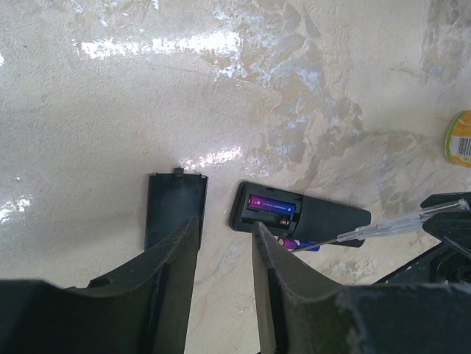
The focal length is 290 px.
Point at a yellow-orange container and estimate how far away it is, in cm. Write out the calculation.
Pixel: (458, 136)
Edges: (458, 113), (458, 164)
Apparent size = 164 - 113 = 51 px
Actual size ≈ 5.7 cm
Distance = focal length · actual size / apparent size = 290 · 5.7 / 51 = 32.4 cm
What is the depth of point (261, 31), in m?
0.191
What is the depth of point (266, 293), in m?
0.077
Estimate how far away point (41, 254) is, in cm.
16.3
